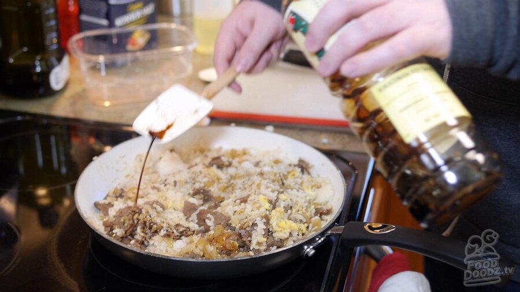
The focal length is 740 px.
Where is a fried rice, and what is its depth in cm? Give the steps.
Pixel: (215, 203)
Endpoints: (97, 208), (333, 194)
Size in the image = sqrt((333 - 97)^2 + (208 - 194)^2) = 236 px
Real size ≈ 25.4 cm
Distance = focal length * real size / size in the image = 740 * 25.4 / 236 = 79.6 cm
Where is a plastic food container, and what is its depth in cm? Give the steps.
Pixel: (133, 61)
Endpoints: (82, 68), (192, 53)
Size in the image = sqrt((192 - 82)^2 + (68 - 53)^2) = 111 px
Real size ≈ 17.5 cm
Distance = focal length * real size / size in the image = 740 * 17.5 / 111 = 116.7 cm
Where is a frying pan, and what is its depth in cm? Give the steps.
Pixel: (260, 262)
Endpoints: (78, 184), (462, 242)
Size in the image = sqrt((462 - 78)^2 + (242 - 184)^2) = 388 px
Real size ≈ 37.8 cm
Distance = focal length * real size / size in the image = 740 * 37.8 / 388 = 72.1 cm
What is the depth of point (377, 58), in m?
0.596
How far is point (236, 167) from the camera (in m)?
0.887
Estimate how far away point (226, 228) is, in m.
0.764
